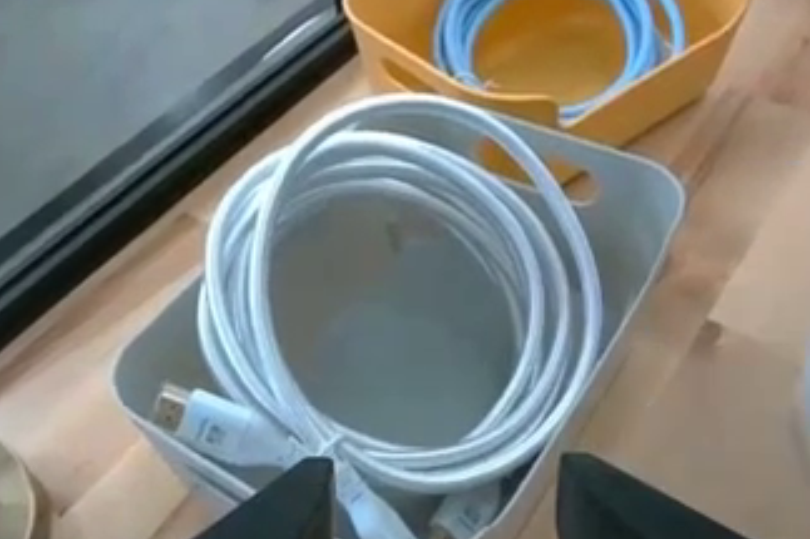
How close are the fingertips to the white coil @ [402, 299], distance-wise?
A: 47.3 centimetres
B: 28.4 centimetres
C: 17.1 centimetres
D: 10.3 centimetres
B
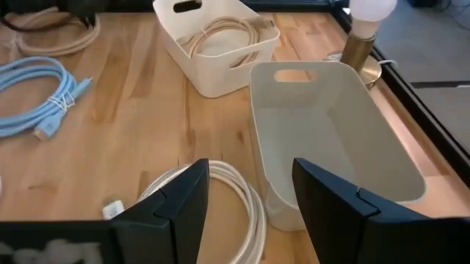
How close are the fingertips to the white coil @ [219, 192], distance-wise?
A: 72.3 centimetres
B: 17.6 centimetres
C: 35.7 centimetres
B
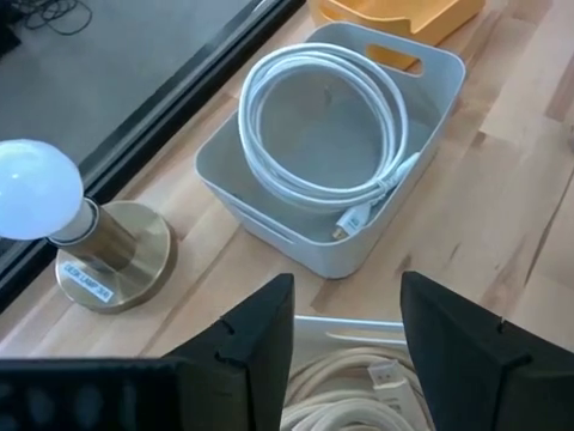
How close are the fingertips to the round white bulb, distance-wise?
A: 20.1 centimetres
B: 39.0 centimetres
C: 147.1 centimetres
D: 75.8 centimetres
A
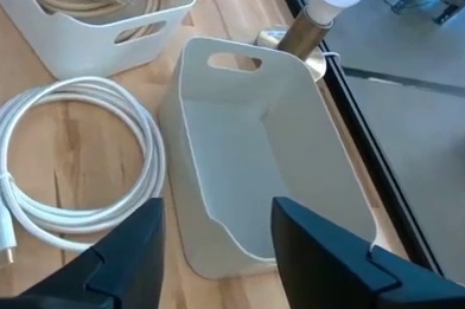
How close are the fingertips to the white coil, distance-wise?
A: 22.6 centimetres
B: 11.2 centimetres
A
